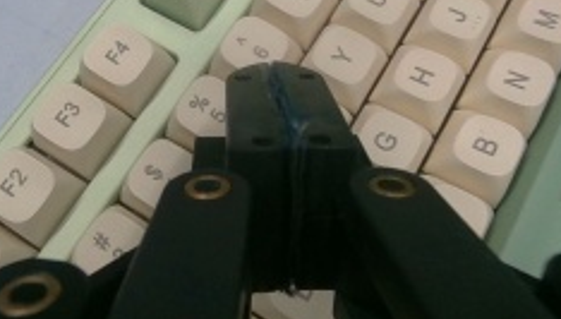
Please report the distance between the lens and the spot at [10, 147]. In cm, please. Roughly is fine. Maybe 12 cm.
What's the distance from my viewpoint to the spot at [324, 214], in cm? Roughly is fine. I'd estimate 9 cm.
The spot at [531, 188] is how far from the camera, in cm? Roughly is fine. The spot at [531, 188] sits about 12 cm away.
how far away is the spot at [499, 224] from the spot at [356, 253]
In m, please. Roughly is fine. Looks like 0.05 m.
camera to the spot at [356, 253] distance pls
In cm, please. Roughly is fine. 8 cm or so.
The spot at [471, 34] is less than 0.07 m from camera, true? No.
